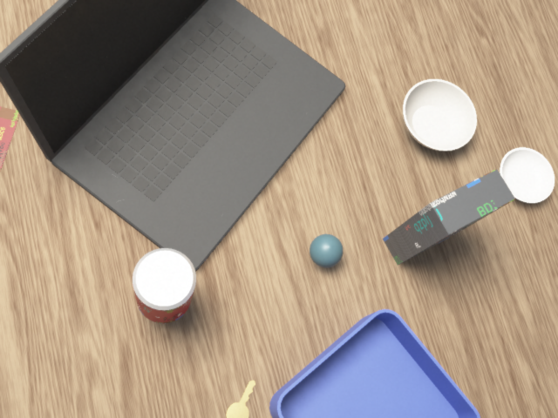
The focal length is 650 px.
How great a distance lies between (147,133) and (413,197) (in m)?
0.37

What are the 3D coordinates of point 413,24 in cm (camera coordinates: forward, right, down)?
(97.5, 20.1, -27.5)

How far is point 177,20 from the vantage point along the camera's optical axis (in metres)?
0.87

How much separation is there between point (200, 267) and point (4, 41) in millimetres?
395

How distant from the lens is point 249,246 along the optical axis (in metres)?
0.83

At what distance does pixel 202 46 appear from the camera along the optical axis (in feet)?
2.92

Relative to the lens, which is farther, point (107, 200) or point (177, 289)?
point (107, 200)

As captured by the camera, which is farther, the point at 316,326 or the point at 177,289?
the point at 316,326

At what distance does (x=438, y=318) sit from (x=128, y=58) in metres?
0.52

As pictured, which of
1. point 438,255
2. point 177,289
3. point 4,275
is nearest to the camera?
point 177,289

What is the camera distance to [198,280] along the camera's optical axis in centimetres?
81.0

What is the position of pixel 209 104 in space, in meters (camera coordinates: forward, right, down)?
(0.868, -0.092, -0.139)

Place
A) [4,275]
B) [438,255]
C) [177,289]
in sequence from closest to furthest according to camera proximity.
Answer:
[177,289]
[4,275]
[438,255]

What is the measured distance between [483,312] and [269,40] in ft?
1.54

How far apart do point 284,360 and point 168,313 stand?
172 mm

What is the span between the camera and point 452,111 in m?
0.93

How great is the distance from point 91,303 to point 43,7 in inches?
16.05

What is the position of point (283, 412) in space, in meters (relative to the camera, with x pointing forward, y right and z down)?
(0.780, 0.006, 0.243)

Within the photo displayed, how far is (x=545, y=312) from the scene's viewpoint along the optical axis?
2.883ft

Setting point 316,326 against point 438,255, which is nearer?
point 316,326

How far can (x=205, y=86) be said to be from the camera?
0.87 metres

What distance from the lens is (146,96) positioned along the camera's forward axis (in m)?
0.85

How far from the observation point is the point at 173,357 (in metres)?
0.78
